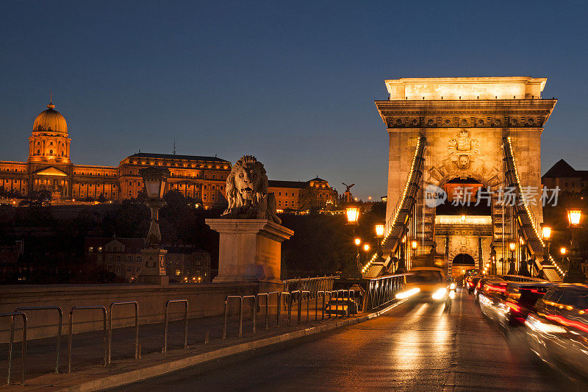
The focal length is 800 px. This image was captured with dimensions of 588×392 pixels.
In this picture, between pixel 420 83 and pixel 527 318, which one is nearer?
pixel 527 318

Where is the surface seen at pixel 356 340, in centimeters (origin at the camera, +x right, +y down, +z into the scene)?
(136, 313, 1727)

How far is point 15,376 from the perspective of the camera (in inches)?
378

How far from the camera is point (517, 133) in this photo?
221ft

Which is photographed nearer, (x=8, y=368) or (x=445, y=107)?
(x=8, y=368)

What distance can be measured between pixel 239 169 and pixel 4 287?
10.00 meters

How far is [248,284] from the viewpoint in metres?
20.9

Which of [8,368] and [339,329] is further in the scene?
[339,329]

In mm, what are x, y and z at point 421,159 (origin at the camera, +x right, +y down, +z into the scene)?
(10731, -3093, 67188)

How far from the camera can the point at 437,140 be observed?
6912cm

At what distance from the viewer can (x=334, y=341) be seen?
16938mm

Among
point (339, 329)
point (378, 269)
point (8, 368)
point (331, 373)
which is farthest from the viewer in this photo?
point (378, 269)

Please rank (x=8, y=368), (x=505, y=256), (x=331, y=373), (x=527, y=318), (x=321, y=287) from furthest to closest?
(x=505, y=256) → (x=321, y=287) → (x=527, y=318) → (x=331, y=373) → (x=8, y=368)

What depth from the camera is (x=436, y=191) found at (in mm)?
69062

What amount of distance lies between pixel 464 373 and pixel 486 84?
2379 inches

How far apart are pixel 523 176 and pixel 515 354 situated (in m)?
54.3

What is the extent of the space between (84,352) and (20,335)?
163 centimetres

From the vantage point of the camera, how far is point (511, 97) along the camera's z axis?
6850cm

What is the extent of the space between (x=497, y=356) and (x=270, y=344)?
430 centimetres

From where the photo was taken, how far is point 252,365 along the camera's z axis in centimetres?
1266

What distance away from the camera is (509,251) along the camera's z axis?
66.6 metres

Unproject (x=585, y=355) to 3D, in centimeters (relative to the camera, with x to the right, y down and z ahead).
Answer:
(378, 207, 1035)

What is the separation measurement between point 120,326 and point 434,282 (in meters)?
25.1
